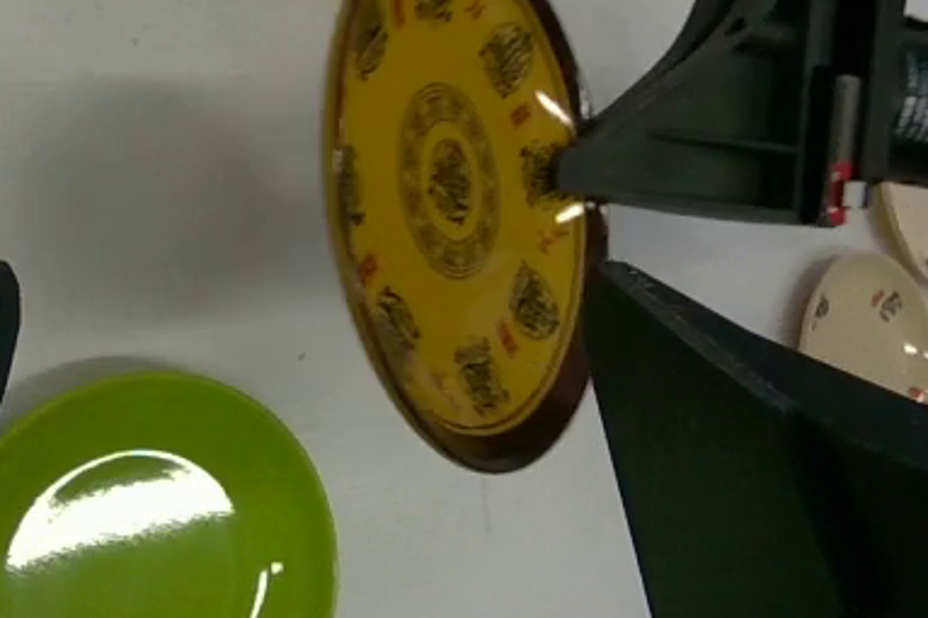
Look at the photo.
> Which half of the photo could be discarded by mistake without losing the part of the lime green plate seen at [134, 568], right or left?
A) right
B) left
A)
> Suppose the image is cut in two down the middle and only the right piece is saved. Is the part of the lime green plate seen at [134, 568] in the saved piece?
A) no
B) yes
A)
